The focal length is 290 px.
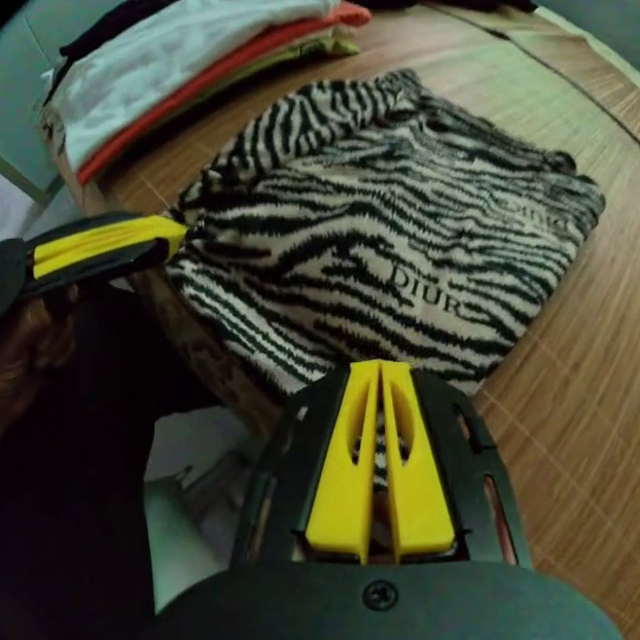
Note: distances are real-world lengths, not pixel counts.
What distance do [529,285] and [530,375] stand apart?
0.081 m

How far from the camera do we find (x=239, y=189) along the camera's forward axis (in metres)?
0.250

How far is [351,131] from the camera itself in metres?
0.254

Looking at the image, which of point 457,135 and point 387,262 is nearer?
point 387,262

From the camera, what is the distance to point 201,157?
314 mm

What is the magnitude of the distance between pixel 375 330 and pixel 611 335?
0.272 meters

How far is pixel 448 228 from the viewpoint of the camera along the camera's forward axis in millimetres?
222

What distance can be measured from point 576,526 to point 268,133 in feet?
1.626

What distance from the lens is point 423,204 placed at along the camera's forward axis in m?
0.227

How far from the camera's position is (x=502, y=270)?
20.3 cm

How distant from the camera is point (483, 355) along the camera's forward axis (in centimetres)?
18.3

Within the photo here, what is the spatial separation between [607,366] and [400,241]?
0.255 metres

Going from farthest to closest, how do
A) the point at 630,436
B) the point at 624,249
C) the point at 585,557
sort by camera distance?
the point at 624,249 → the point at 630,436 → the point at 585,557

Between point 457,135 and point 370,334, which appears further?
point 457,135

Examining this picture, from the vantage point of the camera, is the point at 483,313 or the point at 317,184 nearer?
the point at 483,313

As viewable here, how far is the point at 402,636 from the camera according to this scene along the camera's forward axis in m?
0.027

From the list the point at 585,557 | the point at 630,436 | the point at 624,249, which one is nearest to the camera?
the point at 585,557

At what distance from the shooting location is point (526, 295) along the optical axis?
194mm

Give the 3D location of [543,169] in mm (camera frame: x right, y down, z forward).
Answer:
(234, -187, 239)

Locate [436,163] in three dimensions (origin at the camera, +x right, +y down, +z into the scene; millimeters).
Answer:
(104, -159, 249)

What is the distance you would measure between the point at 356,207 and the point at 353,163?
5.3 centimetres

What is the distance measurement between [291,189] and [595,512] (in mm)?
433

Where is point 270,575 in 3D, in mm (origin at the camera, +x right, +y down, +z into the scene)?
(-13, 48, 42)
